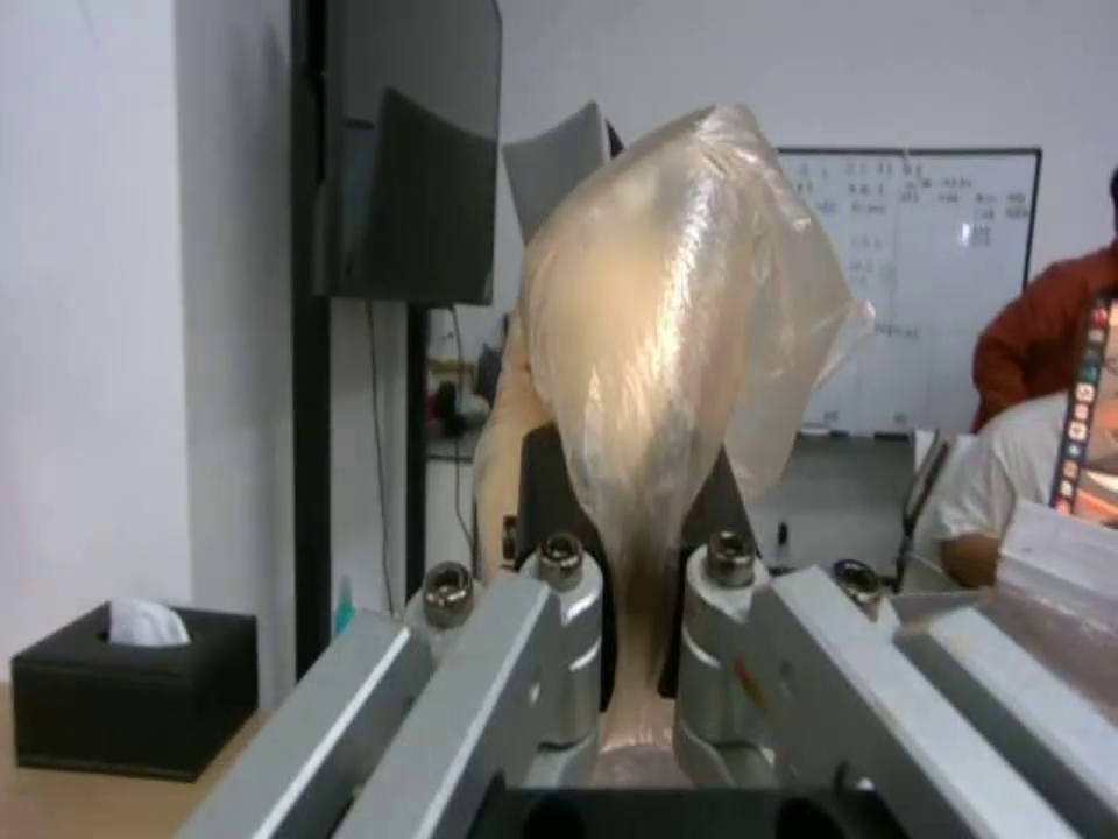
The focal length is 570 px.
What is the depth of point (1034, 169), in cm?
257.4
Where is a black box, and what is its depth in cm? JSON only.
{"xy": [103, 706], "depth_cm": 60.0}
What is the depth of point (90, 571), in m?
0.728
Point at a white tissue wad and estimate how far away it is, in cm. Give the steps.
Position in the image: (138, 621)
Edges: (111, 621), (183, 624)
Apparent size = √((183 - 111)² + (624 - 621)²) = 72 px
Real size ≈ 8.7 cm
Depth = focal length × real size / apparent size = 570 × 8.7 / 72 = 68.9 cm
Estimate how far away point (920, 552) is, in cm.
176.3
